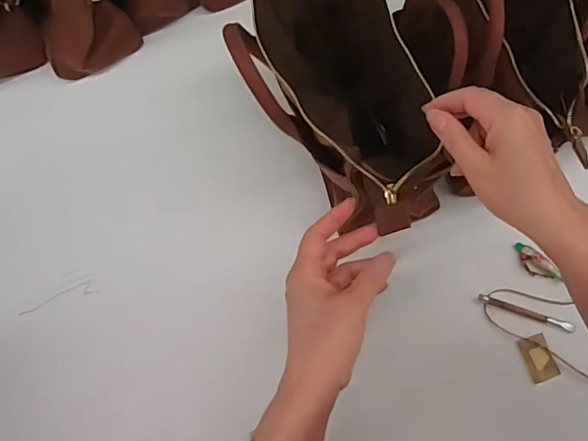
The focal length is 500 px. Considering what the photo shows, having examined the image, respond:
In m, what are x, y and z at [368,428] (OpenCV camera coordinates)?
(0.083, 0.220, 0.539)

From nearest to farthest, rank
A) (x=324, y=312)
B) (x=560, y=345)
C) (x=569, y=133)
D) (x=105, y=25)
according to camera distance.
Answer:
(x=324, y=312), (x=569, y=133), (x=560, y=345), (x=105, y=25)

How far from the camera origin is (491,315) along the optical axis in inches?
21.32

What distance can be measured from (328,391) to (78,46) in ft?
1.759

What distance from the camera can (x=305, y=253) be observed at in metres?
0.393

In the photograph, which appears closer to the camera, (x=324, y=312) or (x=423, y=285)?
(x=324, y=312)

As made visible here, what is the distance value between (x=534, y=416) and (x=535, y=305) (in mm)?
114

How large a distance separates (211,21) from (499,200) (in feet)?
2.191

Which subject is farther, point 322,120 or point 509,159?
point 322,120

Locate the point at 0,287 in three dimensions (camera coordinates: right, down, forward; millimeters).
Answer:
(-316, 72, 622)

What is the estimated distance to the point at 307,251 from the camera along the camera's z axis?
0.393 m

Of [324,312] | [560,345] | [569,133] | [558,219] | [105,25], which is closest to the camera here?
[558,219]

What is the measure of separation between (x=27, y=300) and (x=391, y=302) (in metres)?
0.409

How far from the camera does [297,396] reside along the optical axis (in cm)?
34.3

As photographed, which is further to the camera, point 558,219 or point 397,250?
point 397,250

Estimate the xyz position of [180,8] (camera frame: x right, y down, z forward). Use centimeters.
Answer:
(-15.0, -29.2, 69.7)

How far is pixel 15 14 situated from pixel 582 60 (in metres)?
0.644

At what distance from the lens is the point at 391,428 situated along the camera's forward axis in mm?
537

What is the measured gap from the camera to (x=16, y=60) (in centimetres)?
66.7

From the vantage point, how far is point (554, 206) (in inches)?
12.13

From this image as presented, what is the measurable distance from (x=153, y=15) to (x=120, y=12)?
41 mm

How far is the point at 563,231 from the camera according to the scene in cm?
30.5

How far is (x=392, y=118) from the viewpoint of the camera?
0.569 m
